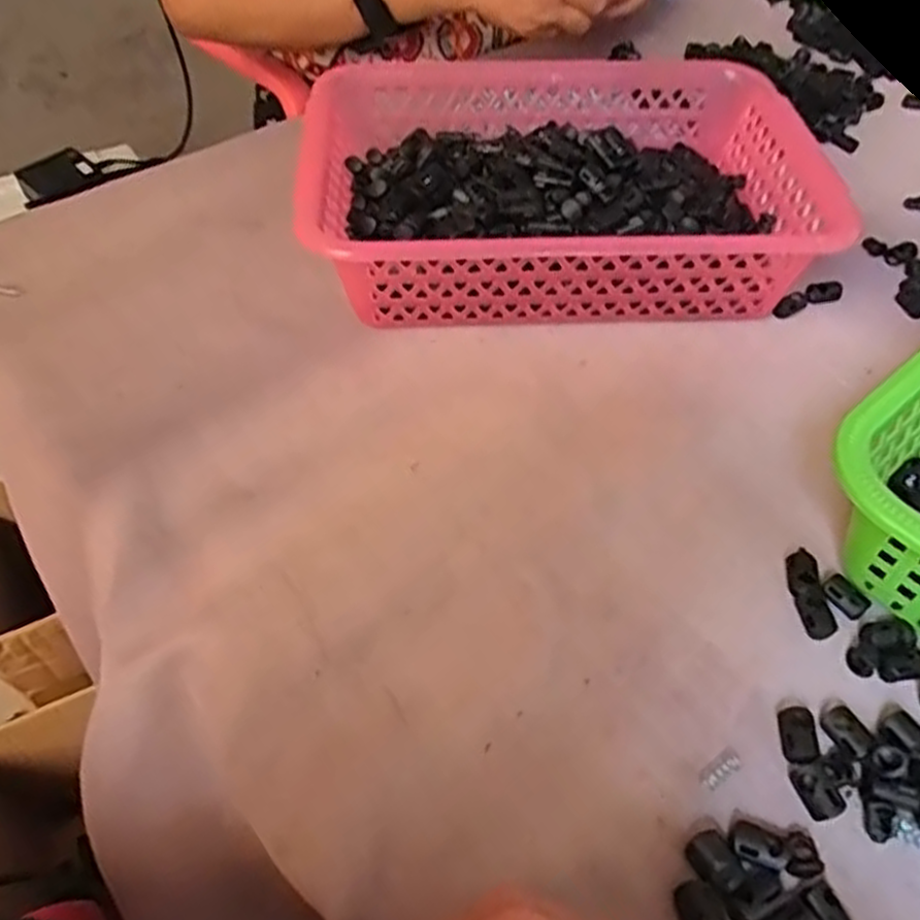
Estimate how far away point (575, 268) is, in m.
0.45
